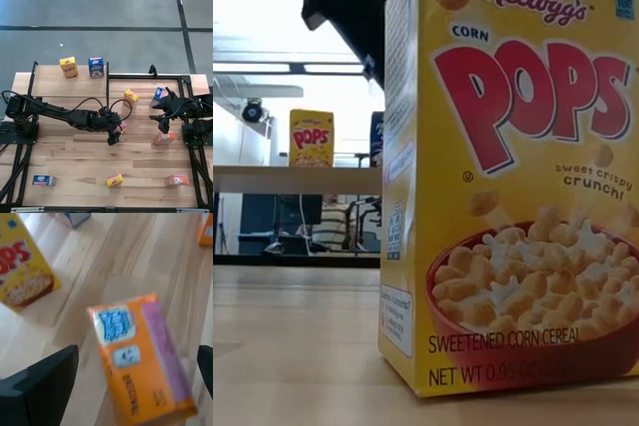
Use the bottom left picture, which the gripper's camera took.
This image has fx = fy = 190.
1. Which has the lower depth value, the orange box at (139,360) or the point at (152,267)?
the orange box at (139,360)
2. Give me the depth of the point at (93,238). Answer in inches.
11.9 in
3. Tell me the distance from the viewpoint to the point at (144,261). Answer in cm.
27.1 cm
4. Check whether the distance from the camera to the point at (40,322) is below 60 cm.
yep
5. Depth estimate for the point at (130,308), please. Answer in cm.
11.0 cm
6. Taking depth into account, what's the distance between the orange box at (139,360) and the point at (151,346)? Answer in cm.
0.9 cm
